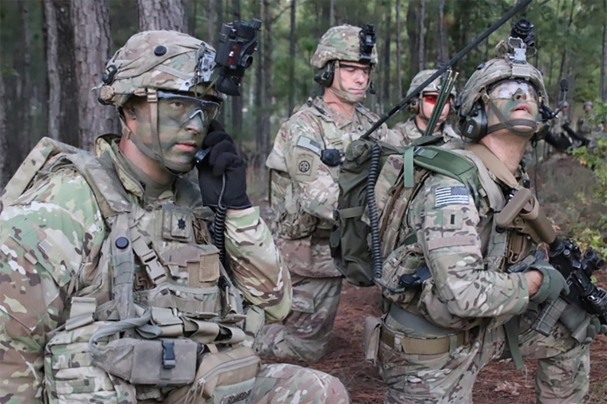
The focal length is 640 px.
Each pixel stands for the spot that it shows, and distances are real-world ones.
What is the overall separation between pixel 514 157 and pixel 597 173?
3330 mm

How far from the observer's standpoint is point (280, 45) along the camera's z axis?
31.1 meters

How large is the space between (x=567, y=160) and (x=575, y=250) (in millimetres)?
10820

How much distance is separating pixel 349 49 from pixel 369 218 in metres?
2.31

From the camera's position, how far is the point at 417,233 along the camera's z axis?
11.8 feet

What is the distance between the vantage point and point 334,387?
3.05 meters

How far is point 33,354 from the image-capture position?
2.52m

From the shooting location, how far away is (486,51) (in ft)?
44.3

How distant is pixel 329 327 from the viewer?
5797 millimetres

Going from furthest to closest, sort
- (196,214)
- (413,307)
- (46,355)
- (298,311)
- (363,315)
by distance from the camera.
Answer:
1. (363,315)
2. (298,311)
3. (413,307)
4. (196,214)
5. (46,355)

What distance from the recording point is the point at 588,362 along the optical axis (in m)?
4.30

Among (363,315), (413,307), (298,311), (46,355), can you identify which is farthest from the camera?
(363,315)

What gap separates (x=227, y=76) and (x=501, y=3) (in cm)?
1074

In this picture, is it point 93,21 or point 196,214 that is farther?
point 93,21

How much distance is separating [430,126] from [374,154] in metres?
0.49

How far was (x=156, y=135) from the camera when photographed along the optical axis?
2.86 metres

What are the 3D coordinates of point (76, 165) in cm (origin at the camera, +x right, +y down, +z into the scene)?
(-98, -16, 274)

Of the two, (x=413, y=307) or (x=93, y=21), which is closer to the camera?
(x=413, y=307)

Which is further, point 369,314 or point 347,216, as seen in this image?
point 369,314

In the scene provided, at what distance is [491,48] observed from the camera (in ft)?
56.7

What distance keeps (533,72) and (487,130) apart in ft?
1.45

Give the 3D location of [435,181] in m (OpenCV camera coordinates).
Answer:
(0.73, -0.12, 3.55)

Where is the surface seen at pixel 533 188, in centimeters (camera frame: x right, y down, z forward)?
(432, -26, 1198)
